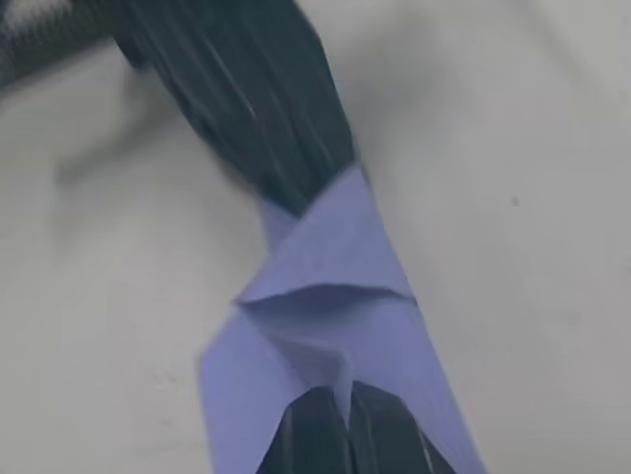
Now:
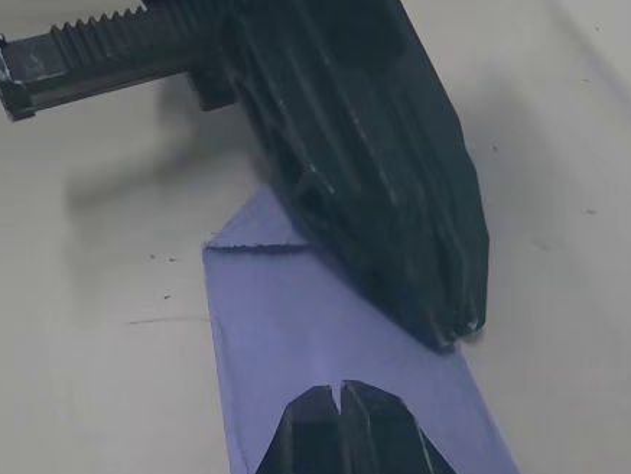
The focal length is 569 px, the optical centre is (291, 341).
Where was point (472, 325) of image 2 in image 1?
moved
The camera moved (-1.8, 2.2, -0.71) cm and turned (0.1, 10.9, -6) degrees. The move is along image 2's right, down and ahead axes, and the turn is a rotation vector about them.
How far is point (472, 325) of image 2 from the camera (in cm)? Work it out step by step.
Same point in image 1: it moved, so can't triangulate
Depth ~ 11.0 cm
